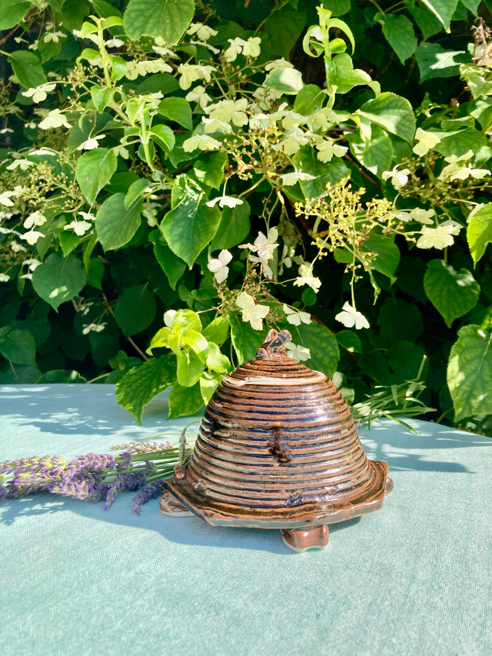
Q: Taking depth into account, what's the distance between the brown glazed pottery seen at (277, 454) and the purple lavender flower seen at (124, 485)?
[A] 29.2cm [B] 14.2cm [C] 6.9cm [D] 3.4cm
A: [B]
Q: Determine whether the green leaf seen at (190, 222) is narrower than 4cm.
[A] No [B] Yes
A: [A]
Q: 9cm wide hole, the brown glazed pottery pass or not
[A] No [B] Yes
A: [A]
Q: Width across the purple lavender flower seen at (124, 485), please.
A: 1.2cm
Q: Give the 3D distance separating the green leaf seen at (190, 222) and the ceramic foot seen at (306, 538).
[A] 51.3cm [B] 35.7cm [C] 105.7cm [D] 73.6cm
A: [B]
